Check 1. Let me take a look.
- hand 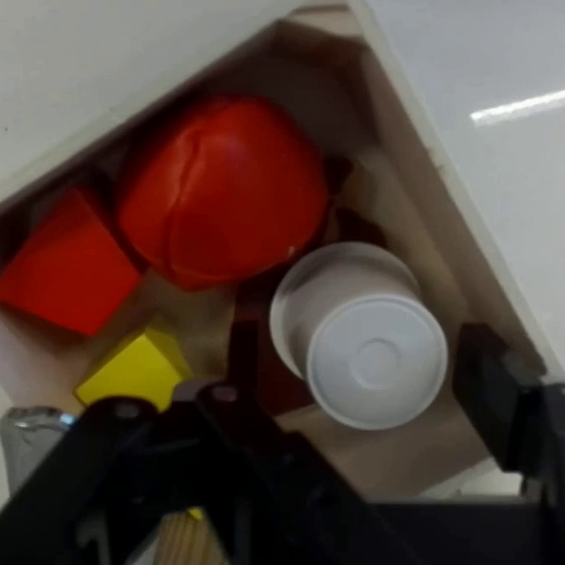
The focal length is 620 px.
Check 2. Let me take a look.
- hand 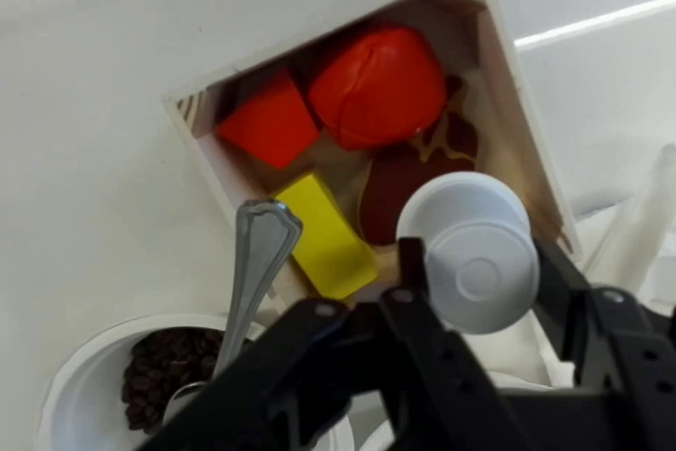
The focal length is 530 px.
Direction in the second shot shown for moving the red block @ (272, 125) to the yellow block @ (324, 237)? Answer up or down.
down
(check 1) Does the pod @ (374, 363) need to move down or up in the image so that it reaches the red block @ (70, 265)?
up
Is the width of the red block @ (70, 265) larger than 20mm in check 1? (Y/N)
Y.
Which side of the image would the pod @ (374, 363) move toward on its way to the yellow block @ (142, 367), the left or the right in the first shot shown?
left
